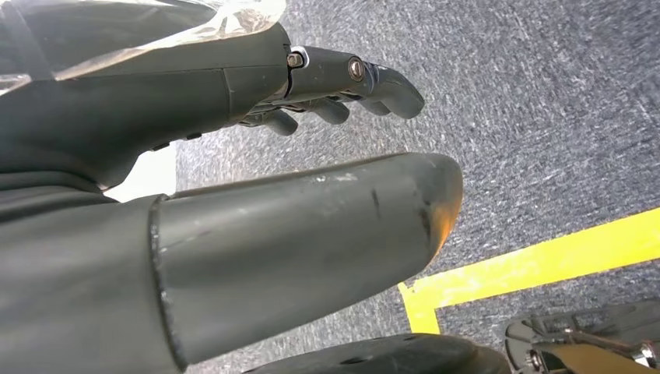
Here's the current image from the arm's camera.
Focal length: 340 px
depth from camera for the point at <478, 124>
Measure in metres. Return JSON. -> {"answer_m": 0.561}
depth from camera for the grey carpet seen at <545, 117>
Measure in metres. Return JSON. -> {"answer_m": 0.494}
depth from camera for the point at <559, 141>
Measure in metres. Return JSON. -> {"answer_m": 0.474}
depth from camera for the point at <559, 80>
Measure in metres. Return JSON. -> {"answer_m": 0.492}
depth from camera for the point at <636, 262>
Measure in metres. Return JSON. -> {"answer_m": 0.397}
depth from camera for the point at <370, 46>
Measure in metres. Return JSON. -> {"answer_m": 0.766}
